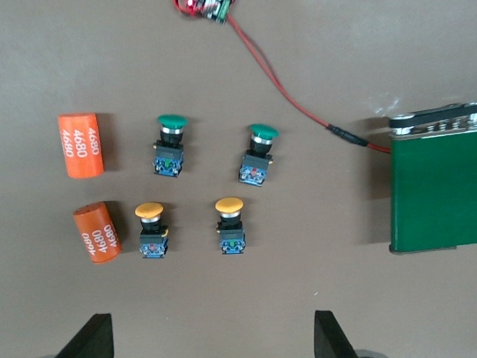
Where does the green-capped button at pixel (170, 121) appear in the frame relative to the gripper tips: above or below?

above

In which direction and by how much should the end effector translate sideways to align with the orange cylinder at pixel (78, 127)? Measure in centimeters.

left: 19.1 cm

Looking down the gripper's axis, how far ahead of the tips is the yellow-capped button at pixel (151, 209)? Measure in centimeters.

about 32.1 cm

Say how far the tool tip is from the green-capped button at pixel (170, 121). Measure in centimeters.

about 32.1 cm

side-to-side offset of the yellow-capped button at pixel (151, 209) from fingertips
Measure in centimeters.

left: 11.2 cm

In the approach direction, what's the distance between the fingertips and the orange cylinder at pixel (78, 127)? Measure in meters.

about 0.277 m

